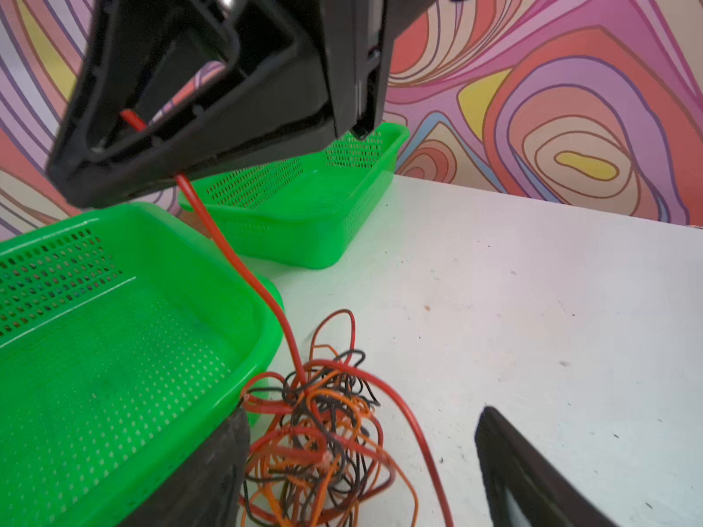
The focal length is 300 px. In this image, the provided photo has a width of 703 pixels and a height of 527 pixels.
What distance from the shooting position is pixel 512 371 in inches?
10.58

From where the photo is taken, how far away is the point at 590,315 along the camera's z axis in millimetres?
304

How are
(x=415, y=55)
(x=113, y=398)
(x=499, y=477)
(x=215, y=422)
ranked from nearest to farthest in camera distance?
(x=499, y=477) → (x=215, y=422) → (x=113, y=398) → (x=415, y=55)

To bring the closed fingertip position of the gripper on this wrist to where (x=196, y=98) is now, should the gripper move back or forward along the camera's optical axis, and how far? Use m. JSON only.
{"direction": "back", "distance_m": 0.017}

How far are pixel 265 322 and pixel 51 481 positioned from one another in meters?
0.21

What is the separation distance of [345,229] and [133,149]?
1.019 ft

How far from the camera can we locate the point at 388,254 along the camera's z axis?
0.42 metres

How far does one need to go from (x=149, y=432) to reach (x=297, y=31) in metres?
0.31

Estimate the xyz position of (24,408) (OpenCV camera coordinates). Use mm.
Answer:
(-309, 128, 293)

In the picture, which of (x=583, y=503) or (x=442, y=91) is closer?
(x=583, y=503)

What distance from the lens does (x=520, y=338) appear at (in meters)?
0.29

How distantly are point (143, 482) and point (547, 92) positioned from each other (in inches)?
25.12

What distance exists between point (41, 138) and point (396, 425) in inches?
19.55

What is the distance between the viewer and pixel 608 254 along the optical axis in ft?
1.22

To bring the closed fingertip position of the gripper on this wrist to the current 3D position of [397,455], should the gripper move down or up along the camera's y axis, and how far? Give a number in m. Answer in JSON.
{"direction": "down", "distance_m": 0.089}

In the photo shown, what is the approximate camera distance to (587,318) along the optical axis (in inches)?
11.90

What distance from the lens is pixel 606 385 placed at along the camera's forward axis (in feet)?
0.82

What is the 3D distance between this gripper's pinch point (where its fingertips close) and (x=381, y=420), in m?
0.17

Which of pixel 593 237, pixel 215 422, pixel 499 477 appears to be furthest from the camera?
pixel 593 237

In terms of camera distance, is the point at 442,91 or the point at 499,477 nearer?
the point at 499,477

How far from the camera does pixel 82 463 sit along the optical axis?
24.7cm

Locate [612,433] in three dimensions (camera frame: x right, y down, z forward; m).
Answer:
(0.202, 0.123, 0.221)

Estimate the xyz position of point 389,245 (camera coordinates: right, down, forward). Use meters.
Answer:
(0.058, -0.026, 0.439)

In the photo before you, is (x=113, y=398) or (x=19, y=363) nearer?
(x=113, y=398)

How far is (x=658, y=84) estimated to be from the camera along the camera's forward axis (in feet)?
1.27

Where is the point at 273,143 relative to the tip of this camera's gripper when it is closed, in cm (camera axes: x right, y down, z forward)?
(-2.9, -8.6, 0.2)

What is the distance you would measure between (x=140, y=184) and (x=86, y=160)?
0.045ft
